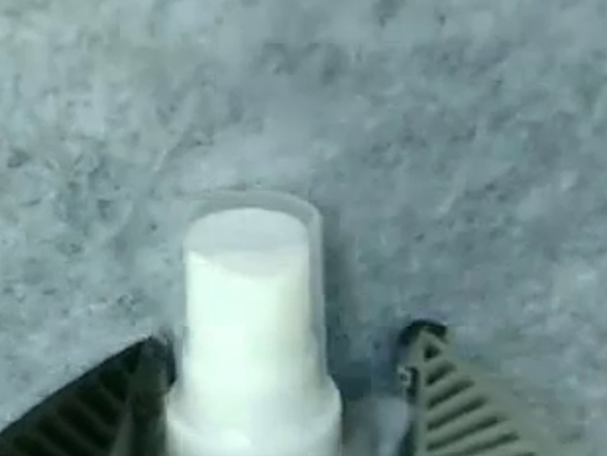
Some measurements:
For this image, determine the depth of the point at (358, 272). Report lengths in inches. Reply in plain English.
Close to 4.1in.
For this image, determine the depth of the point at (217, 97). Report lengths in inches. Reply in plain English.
Close to 3.6in.
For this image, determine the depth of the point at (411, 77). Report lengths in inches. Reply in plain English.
Close to 3.7in.
